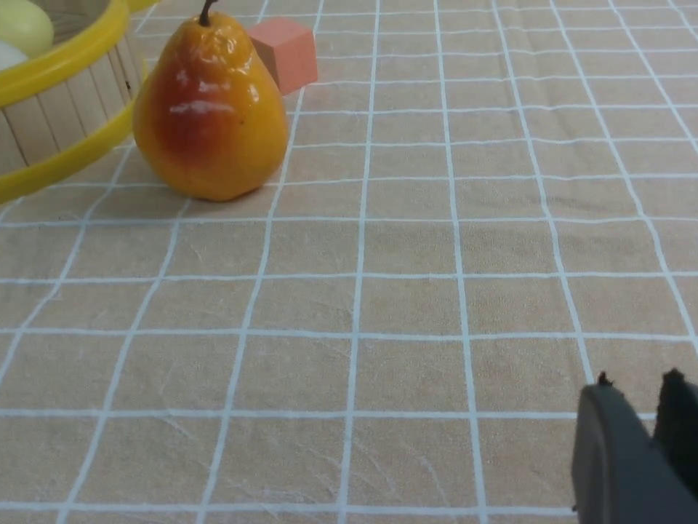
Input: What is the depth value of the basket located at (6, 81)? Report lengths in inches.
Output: 13.7 in.
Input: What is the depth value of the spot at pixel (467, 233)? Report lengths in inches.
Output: 13.0 in.
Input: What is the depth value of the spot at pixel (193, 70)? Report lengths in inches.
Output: 12.5 in.
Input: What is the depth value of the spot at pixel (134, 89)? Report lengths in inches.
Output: 17.0 in.
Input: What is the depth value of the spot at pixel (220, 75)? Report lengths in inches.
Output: 12.7 in.
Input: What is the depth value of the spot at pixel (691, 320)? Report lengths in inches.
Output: 10.8 in.
